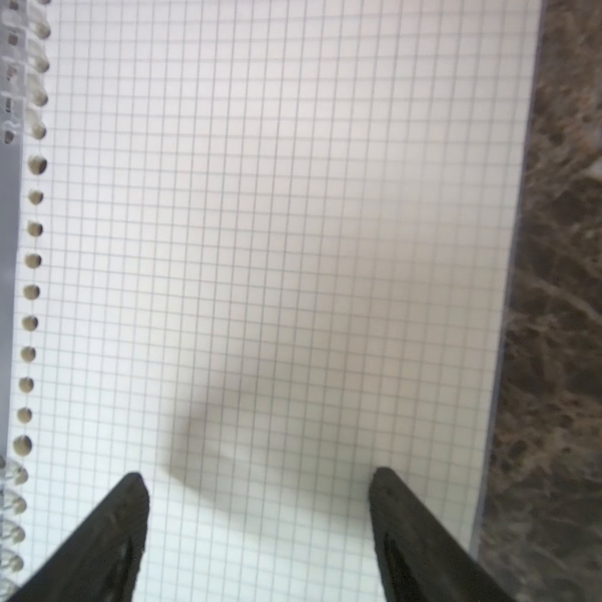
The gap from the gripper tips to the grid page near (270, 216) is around 0.07 meters.
